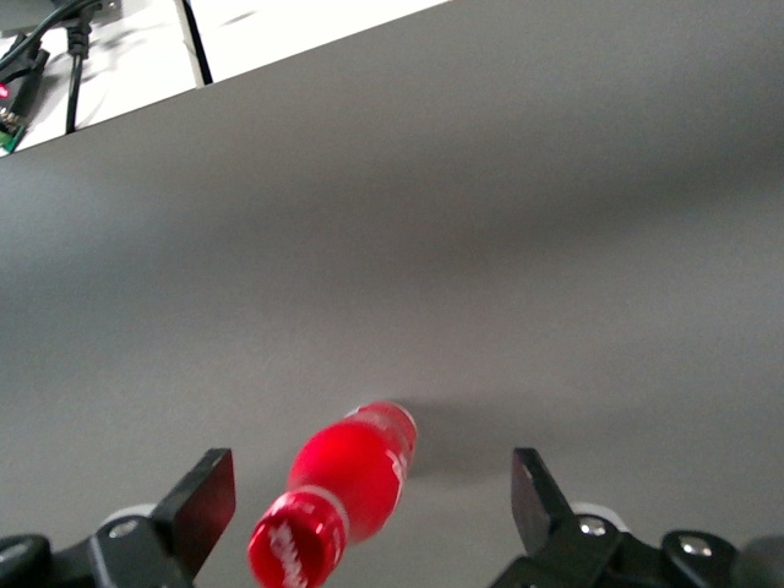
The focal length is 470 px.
1. Is the bottle within 2.3 cm of the gripper fingertips along a straight line? Answer in JSON.
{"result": false}
2. Are the jaws located left of the red cap at pixel (298, 542) in this frame? Answer in JSON.
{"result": false}
3. Which vertical direction in the image leads the gripper away from the red cap at pixel (298, 542)? Answer in JSON.
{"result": "up"}
